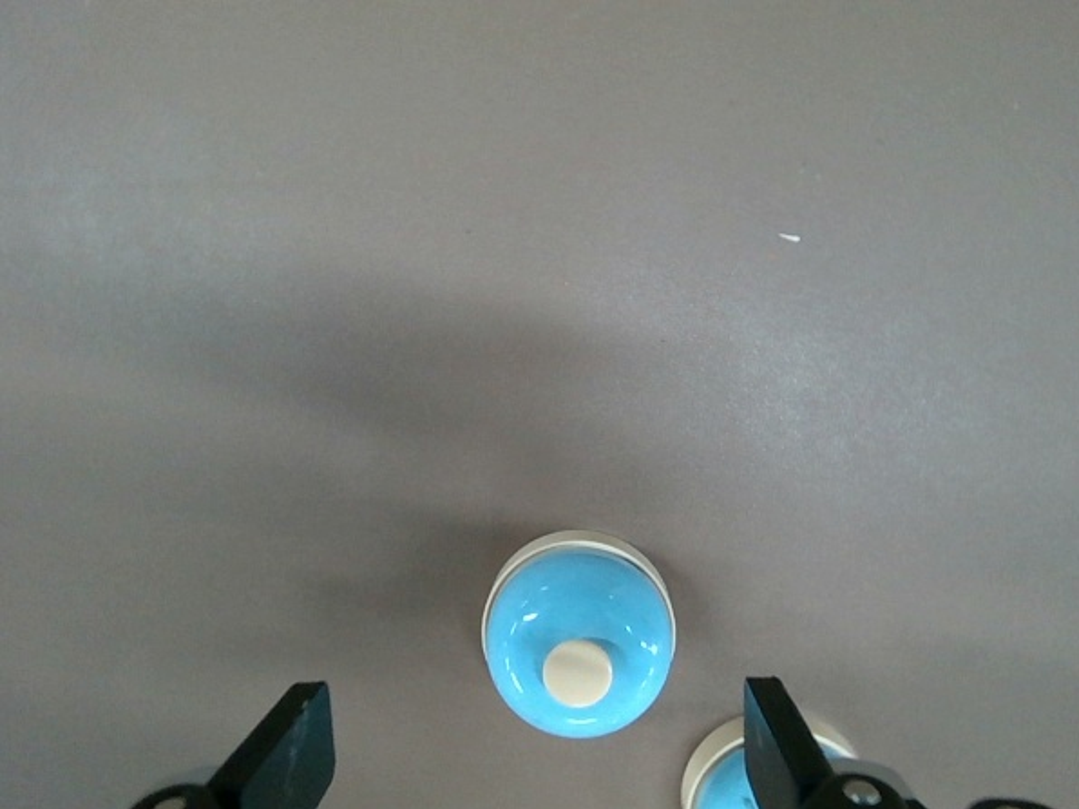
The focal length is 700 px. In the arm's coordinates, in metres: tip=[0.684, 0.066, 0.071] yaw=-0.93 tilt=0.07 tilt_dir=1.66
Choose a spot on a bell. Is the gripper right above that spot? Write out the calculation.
Bell: pixel (580, 630)
Where the gripper would land: (551, 638)
Gap right in the picture ≈ 0.008 m
Gap up in the picture ≈ 0.003 m
Picture right, in the arm's axes = (cos(yaw), sin(yaw)) = (cos(-0.93), sin(-0.93)) = (0.598, -0.802)
Picture up, in the arm's axes = (-sin(yaw), cos(yaw)) = (0.802, 0.598)
Move = gap right × picture right + gap up × picture up = 0.008 × (0.598, -0.802) + 0.003 × (0.802, 0.598) = (0.007, -0.005) m
Goal = tip + move = (0.684, 0.066) + (0.007, -0.005) = (0.691, 0.061) m
Distance to move = √(0.007² + (-0.005)²) = 0.009 m
Lined up (within 0.02 m)? 0.009 < 0.02, so yes
